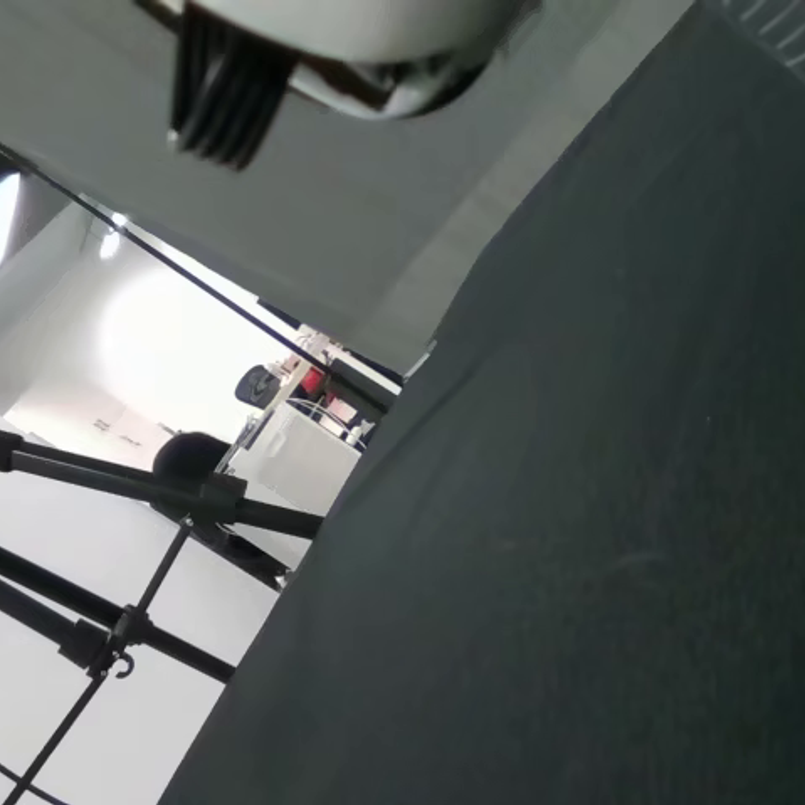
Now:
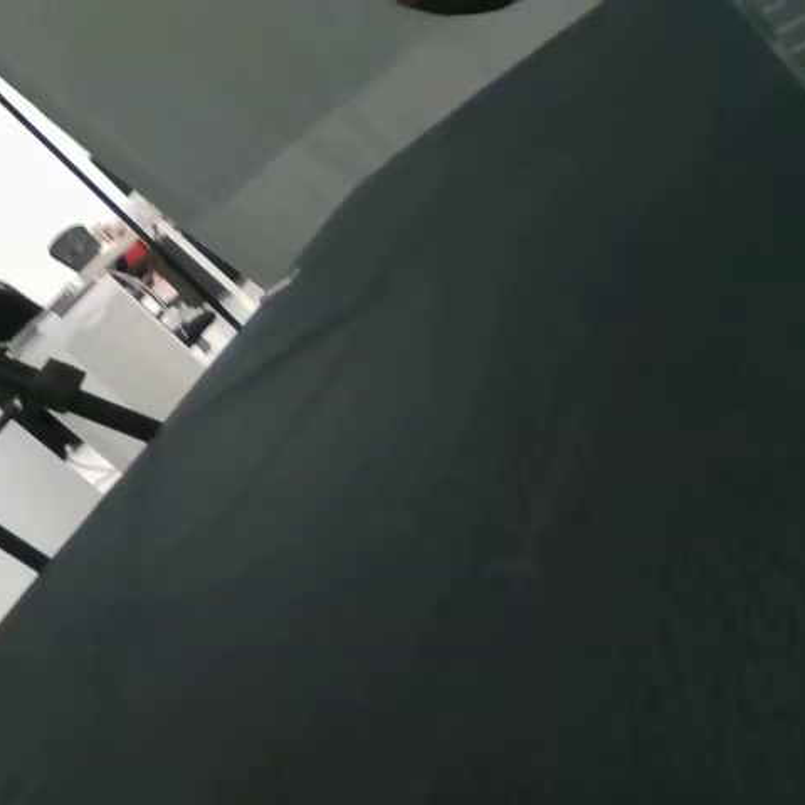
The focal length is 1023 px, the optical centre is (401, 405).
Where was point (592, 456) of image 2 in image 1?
[706, 424]
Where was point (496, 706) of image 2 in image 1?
[623, 712]
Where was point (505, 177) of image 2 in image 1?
[609, 194]
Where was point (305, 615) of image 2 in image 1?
[440, 664]
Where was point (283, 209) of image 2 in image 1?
[433, 304]
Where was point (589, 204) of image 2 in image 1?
[688, 186]
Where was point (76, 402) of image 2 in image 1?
[242, 510]
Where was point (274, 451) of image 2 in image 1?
[414, 512]
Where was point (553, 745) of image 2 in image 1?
[684, 741]
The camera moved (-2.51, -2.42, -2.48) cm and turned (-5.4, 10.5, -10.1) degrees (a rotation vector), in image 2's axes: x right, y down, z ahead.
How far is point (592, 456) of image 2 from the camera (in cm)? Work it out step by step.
Same point in image 1: (706, 424)
Lens distortion: small
With the camera's turn undone = (706, 424) rotated by (5.4, -10.5, 10.1) degrees = (512, 364)
Parallax in y = 364 - 456 = -92 px
Pixels from centre = 364 - 405 = -41 px
Depth = (focal length * move down - pixels from centre * move ahead) / parallax = (1023 * (-2.42) - (-41) * (-2.48)) / (-92) = (-2475.66 - 101.68) / (-92) = -2577.34 / (-92) = 28.0 cm
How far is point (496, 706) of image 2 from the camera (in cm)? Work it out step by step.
Same point in image 1: (623, 712)
Lens distortion: small
With the camera's turn undone = (623, 712) rotated by (5.4, -10.5, 10.1) degrees = (384, 622)
Parallax in x = 384 - 496 = -112 px
Pixels from centre = 384 - 401 = -17 px
Depth = (focal length * move right - pixels from centre * move ahead) / parallax = (1023 * (-2.51) - (-17) * (-2.48)) / (-112) = (-2567.73 - 42.16) / (-112) = -2609.89 / (-112) = 23.3 cm
